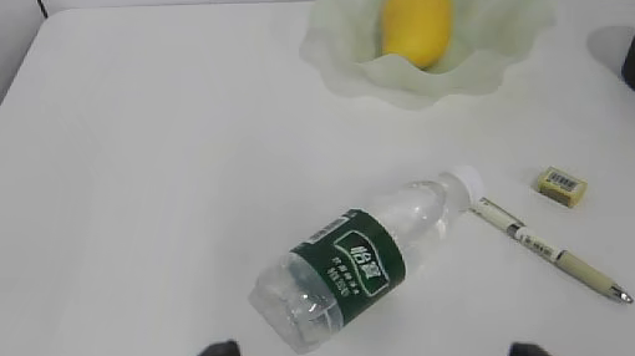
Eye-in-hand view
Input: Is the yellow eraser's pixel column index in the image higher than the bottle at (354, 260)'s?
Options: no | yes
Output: yes
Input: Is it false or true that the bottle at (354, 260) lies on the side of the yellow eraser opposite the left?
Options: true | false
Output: false
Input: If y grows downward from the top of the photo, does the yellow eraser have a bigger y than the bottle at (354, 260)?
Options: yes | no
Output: no
